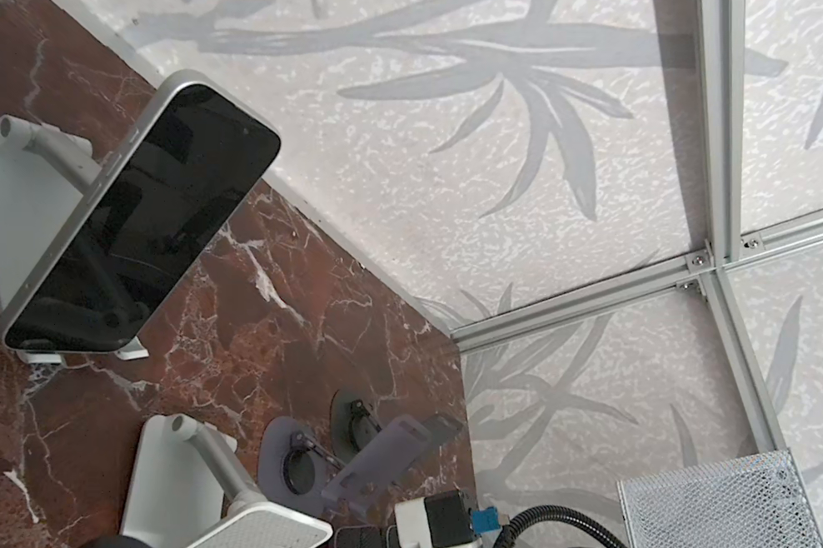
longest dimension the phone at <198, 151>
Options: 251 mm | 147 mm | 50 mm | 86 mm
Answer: 147 mm
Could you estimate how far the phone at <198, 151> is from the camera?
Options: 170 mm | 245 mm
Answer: 245 mm
